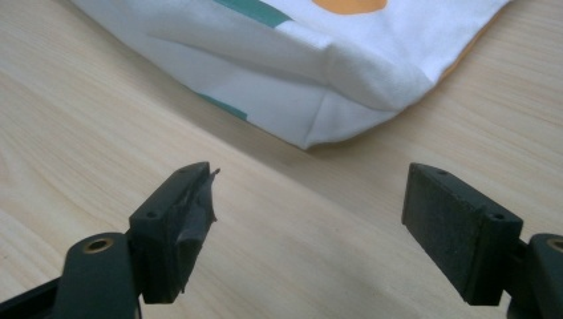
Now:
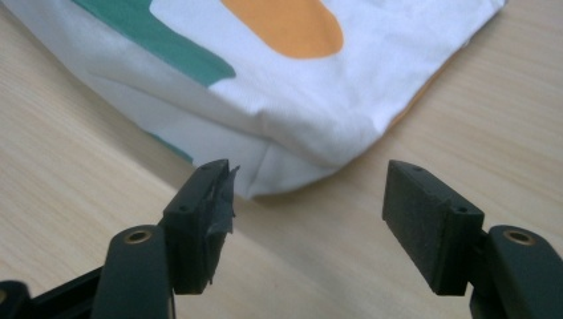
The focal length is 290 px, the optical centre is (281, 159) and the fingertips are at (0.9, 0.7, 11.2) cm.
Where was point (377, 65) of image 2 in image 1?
[423, 20]
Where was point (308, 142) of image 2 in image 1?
[371, 82]
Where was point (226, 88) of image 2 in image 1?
[292, 27]
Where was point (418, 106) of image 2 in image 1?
[466, 63]
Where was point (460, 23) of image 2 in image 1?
out of view
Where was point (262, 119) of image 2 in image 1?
[330, 55]
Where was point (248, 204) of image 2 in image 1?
[301, 155]
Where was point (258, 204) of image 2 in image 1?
[311, 155]
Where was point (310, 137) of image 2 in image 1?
[372, 76]
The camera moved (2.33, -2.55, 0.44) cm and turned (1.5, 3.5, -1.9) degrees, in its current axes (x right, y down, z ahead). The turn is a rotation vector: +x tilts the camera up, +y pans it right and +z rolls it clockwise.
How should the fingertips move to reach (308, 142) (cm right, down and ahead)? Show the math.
In image 1: (371, 82)
Lens distortion: small
With the camera's turn undone = (371, 82) rotated by (-1.5, -3.5, 1.9) degrees = (354, 94)
Shift in y = 94 - 142 = -48 px
Pixels from centre = 94 - 159 = -65 px
Depth = (focal length * move down - pixels from centre * move ahead) / shift = (290 * (-2.55) - (-65) * 0.44) / (-48) = (-739.5 - (-28.6)) / (-48) = -710.9 / (-48) = 14.8 cm
Right of the camera = (x - centre x) * depth / focal length = (308 - 281) * 14.8 / 290 = 1.4 cm
Down from the camera = (y - centre y) * depth / focal length = (142 - 159) * 14.8 / 290 = -0.9 cm
Offset = (right, down, depth) - fingertips = (1.4, -0.9, 14.8) - (0.9, 0.7, 11.2) = (0.5, -1.6, 3.6) cm
Between the fingers? no
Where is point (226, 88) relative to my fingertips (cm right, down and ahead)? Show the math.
In image 1: (292, 27)
Lens distortion: small
With the camera's turn undone = (292, 27) rotated by (-1.5, -3.5, 1.9) degrees = (278, 36)
Shift in x = 278 - 226 = 52 px
Pixels from centre = 278 - 281 = -3 px
Depth = (focal length * move right - pixels from centre * move ahead) / shift = (290 * 2.33 - (-3) * 0.44) / 52 = (675.7 - (-1.32)) / 52 = 677.02 / 52 = 13.0 cm
Right of the camera = (x - centre x) * depth / focal length = (226 - 281) * 13.0 / 290 = -2.5 cm
Down from the camera = (y - centre y) * depth / focal length = (88 - 159) * 13.0 / 290 = -3.2 cm
Offset = (right, down, depth) - fingertips = (-2.5, -3.2, 13.0) - (0.9, 0.7, 11.2) = (-3.4, -3.9, 1.8) cm
Between the fingers? no
